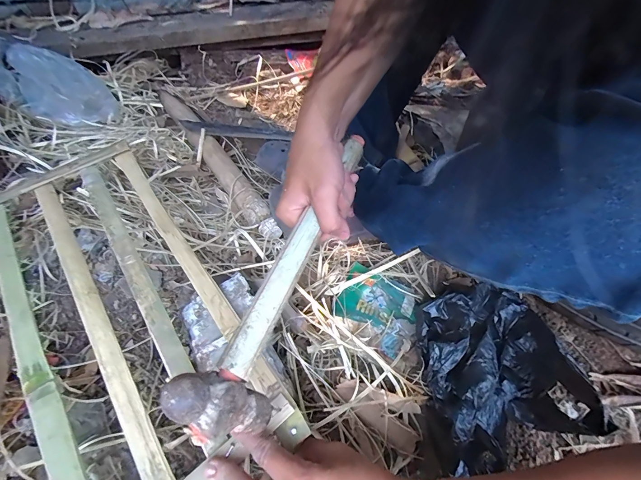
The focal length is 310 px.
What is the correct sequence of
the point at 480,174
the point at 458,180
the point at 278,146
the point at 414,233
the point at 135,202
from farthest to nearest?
1. the point at 278,146
2. the point at 135,202
3. the point at 414,233
4. the point at 458,180
5. the point at 480,174

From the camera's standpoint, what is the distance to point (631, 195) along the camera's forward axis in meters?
0.134

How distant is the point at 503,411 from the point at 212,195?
543mm

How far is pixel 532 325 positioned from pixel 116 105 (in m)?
0.896

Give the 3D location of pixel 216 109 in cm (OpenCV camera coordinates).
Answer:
(-26.7, -33.3, 79.6)

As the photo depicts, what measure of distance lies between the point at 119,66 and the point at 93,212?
0.477 meters

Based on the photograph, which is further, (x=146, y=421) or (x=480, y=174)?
(x=146, y=421)

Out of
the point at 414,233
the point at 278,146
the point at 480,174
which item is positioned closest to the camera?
the point at 480,174

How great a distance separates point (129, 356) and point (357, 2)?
0.484 m

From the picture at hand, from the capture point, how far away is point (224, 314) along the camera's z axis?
0.342 meters

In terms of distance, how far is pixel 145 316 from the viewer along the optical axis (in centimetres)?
33.7

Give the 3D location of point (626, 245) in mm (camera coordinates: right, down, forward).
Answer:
(138, 3, 140)

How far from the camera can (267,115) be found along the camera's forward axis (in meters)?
0.799

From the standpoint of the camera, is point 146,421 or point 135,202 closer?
point 146,421

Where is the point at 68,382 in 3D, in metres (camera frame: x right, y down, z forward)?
(-0.289, 0.164, 0.358)

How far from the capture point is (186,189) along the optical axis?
57.7 centimetres

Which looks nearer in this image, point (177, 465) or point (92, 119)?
point (177, 465)

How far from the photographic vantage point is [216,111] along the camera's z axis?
0.793 m

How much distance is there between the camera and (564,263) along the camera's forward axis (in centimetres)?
16.7

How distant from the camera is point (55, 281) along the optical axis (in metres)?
0.463

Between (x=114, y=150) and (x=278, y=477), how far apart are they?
0.502 meters

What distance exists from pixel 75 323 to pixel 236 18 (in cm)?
83.0

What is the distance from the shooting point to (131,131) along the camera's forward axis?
0.639 meters
